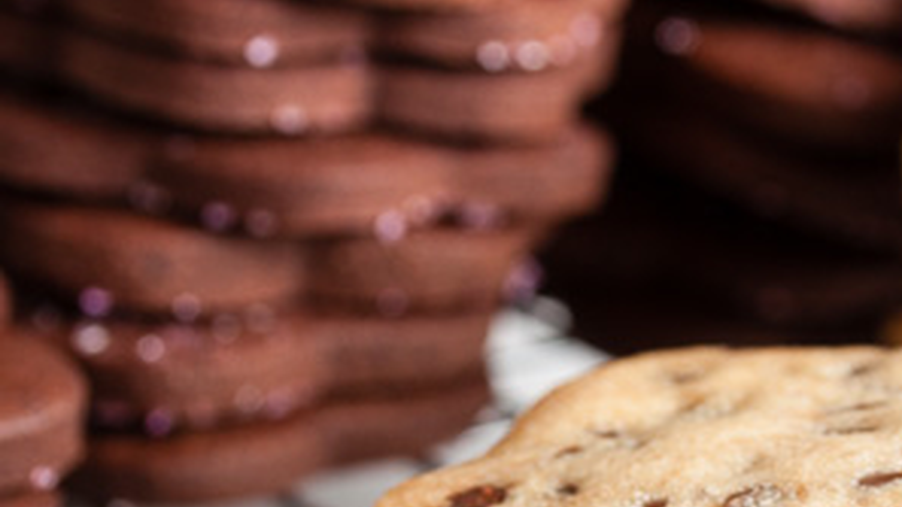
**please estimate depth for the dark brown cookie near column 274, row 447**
Roughly 42.7 centimeters.

